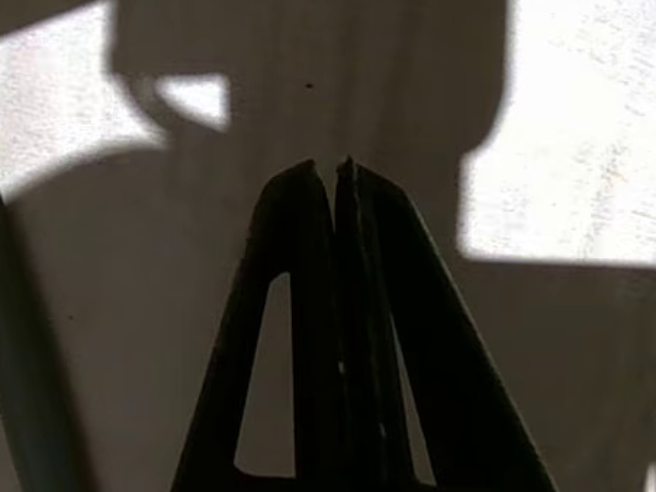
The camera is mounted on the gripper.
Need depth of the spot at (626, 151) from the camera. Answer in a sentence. It's roughly 15.8 centimetres from the lens.
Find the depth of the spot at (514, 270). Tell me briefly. Roughly 16.3 centimetres.
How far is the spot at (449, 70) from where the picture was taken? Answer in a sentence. It's about 15.5 centimetres away.
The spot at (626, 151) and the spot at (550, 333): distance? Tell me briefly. Estimated: 3.3 centimetres.
